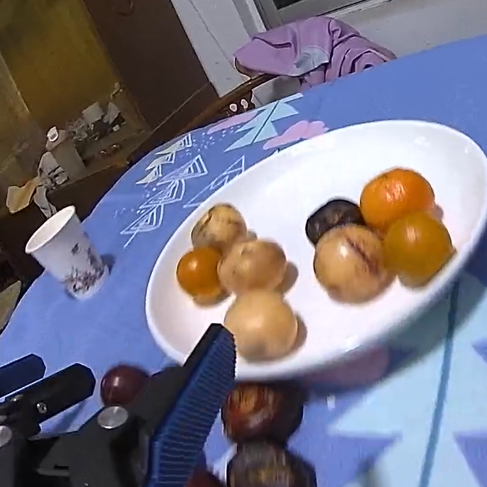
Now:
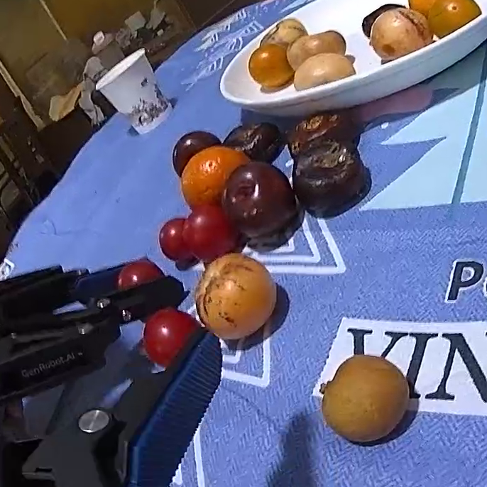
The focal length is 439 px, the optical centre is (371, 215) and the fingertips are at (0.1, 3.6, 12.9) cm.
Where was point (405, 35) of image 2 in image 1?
[354, 275]
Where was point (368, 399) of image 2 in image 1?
out of view
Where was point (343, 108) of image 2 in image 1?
[281, 382]
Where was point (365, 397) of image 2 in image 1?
out of view
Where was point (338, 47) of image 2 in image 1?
[277, 269]
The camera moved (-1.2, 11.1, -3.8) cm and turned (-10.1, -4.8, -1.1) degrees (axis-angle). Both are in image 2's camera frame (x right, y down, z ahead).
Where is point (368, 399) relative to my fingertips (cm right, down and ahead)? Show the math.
Match in image 1: out of view, so can't triangulate
Depth: about 12.3 cm
Right of the camera: about -0.1 cm
Down from the camera: about 5.5 cm
Offset = (right, down, depth) - fingertips = (-0.1, 5.5, 12.3) - (0.1, 3.6, 12.9) = (-0.2, 1.9, -0.6) cm
Between the fingers? maybe
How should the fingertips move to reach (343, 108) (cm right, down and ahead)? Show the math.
Match in image 1: (281, 382)
Lens distortion: large, but it mostly cancels out here
Corrected for the turn = (281, 382) rotated by (10.1, 4.8, 1.1) degrees = (320, 295)
Shift in y = 295 - 108 = 187 px
Pixels from centre = 295 - 215 = 80 px
Depth = (focal length * move down - pixels from centre * move ahead) / shift = (439 * 11.1 - 80 * (-3.8)) / 187 = (4872.9 - (-304)) / 187 = 5176.9 / 187 = 27.7 cm
Right of the camera: about -1.7 cm
Down from the camera: about -6.9 cm
Offset = (right, down, depth) - fingertips = (-1.7, -6.9, 27.7) - (0.1, 3.6, 12.9) = (-1.8, -10.5, 14.8) cm
Between the fingers? no
